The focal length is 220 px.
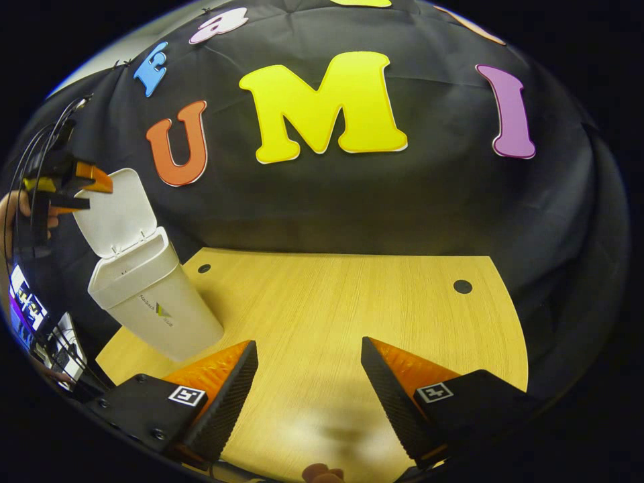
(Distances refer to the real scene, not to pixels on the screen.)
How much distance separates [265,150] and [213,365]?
0.522 meters

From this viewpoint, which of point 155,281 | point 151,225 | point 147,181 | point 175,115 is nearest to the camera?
point 155,281

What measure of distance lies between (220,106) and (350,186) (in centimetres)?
44.3

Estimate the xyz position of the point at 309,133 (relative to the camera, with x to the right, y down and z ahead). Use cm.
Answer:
(-2.5, -27.8, 43.3)

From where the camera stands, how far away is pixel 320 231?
0.624 m

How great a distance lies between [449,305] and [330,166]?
47.4cm

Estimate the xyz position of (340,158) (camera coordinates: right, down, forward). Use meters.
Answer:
(0.043, -0.212, 0.456)

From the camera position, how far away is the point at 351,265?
639 mm

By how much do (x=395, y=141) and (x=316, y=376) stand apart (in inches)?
22.12

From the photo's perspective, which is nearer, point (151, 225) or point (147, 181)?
point (151, 225)

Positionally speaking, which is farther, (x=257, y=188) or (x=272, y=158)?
(x=257, y=188)

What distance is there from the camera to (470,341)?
33.9 centimetres

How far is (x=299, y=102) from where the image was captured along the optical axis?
0.390 m

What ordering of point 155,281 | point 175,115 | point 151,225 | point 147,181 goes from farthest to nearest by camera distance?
point 147,181, point 175,115, point 151,225, point 155,281

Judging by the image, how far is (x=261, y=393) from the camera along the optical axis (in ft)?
1.016

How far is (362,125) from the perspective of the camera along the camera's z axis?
393 mm

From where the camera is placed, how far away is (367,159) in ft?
1.450

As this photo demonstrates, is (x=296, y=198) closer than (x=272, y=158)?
No

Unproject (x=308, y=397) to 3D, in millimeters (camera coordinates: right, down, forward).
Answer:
(-19, 322, 298)

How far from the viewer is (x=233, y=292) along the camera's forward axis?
591 millimetres

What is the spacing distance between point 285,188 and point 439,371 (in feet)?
1.765

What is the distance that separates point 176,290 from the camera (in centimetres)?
32.1

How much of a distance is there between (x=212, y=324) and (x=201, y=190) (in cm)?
47.1
